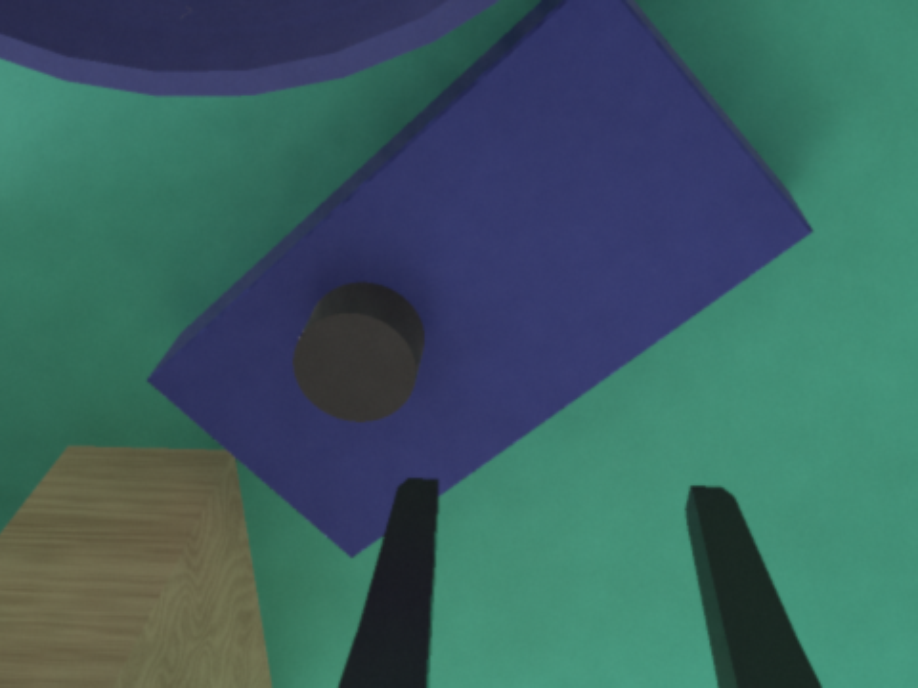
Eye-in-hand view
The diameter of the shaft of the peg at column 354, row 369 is 1.8 centimetres.
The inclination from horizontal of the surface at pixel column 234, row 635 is 90°.
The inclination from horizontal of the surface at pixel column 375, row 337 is 0°.
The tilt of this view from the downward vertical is 28°.
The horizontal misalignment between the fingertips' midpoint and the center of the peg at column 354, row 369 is 3.0 centimetres.
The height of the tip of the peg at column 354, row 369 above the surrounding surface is 1.1 centimetres.
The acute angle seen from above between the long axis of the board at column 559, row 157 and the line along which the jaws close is 44°.
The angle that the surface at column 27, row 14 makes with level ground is 74°.
